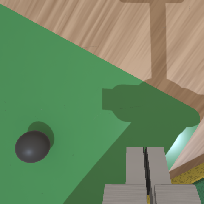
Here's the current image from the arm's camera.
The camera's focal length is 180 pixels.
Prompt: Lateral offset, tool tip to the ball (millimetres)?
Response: left: 123mm

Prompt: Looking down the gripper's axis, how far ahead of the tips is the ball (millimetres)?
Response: approx. 57mm

